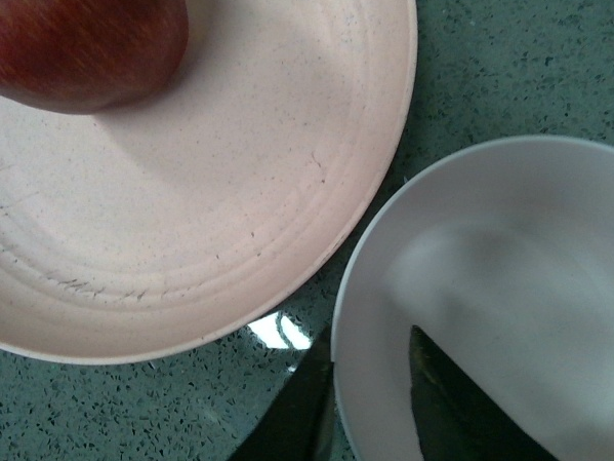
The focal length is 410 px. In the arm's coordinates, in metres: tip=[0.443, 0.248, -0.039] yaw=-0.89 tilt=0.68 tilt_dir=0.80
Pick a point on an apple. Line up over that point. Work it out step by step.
Apple: pixel (83, 53)
Going straight down, the gripper lands at: (362, 326)
Error right in the image ≈ -0.078 m
Error up in the image ≈ 0.076 m
Image right, in the arm's axes = (cos(yaw), sin(yaw)) = (cos(-0.89), sin(-0.89)) = (0.629, -0.777)
Image up, in the arm's axes = (-sin(yaw), cos(yaw)) = (0.777, 0.629)
Move = error right × image right + error up × image up = -0.078 × (0.629, -0.777) + 0.076 × (0.777, 0.629) = (0.010, 0.108) m
Goal = tip + move = (0.443, 0.248) + (0.010, 0.108) = (0.453, 0.356) m
Length of the move = √(0.010² + 0.108²) = 0.108 m
Lined up before moving (within 0.02 m)? 0.108 ≥ 0.02, so no
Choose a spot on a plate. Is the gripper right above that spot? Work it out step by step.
Plate: pixel (162, 221)
Going straight down, the gripper lands at: (362, 326)
Error right in the image ≈ -0.079 m
Error up in the image ≈ 0.039 m
Image right, in the arm's axes = (cos(yaw), sin(yaw)) = (cos(-0.89), sin(-0.89)) = (0.629, -0.777)
Image up, in the arm's axes = (-sin(yaw), cos(yaw)) = (0.777, 0.629)
Move = error right × image right + error up × image up = -0.079 × (0.629, -0.777) + 0.039 × (0.777, 0.629) = (-0.019, 0.086) m
Goal = tip + move = (0.443, 0.248) + (-0.019, 0.086) = (0.424, 0.334) m
Length of the move = √((-0.019)² + 0.086²) = 0.088 m
Lined up (within 0.02 m)? 0.088 ≥ 0.02, so no
